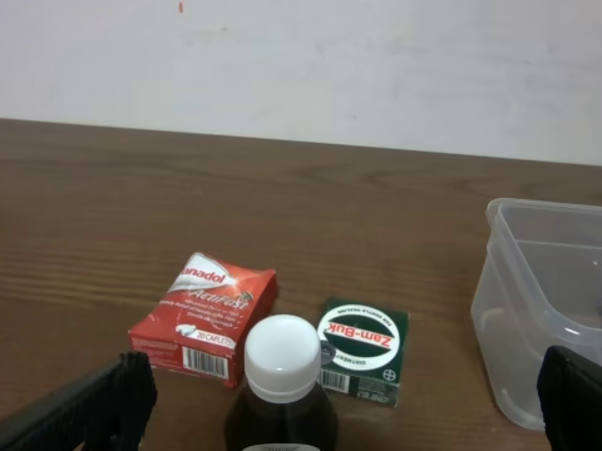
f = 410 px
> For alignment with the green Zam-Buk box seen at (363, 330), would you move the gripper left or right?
Right, no doubt.
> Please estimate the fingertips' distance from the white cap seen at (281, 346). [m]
0.068 m from the fingertips.
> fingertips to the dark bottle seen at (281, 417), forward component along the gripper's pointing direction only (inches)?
Approximately 1.7 in.
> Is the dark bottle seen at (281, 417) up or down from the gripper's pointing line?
You'd move down.
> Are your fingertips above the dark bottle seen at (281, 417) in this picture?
Yep.
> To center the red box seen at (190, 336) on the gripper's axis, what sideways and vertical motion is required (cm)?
The in-plane displacement from the gripper axis to the red box seen at (190, 336) amounts to 9.1 cm to the left and 10.1 cm down.
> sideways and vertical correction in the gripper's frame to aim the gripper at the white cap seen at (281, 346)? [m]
It's 0.021 m to the left and 0.040 m down.
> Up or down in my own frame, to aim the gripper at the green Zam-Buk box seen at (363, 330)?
Go down.
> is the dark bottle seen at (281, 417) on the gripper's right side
Nope
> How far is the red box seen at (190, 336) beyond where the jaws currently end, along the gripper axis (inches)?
Around 5.0 in forward.
